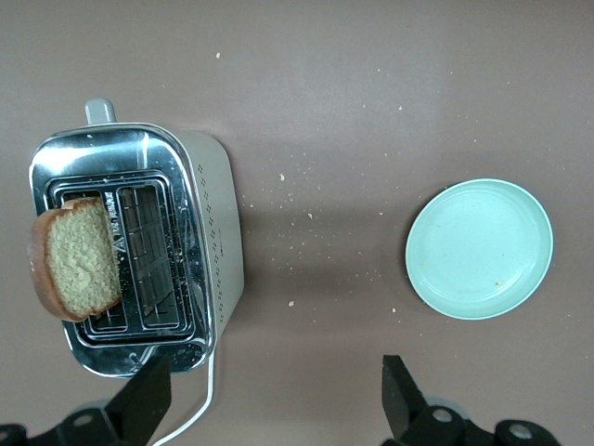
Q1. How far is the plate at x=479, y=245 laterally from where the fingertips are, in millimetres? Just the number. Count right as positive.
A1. 261

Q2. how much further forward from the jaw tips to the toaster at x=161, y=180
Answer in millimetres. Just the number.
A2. 162

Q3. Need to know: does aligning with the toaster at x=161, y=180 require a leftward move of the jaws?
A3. Yes

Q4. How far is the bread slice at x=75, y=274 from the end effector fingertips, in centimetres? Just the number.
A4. 23.6

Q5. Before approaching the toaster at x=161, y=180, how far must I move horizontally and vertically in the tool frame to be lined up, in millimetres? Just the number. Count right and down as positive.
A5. [-112, -89]

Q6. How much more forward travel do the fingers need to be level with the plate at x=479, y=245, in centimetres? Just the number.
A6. 34.0

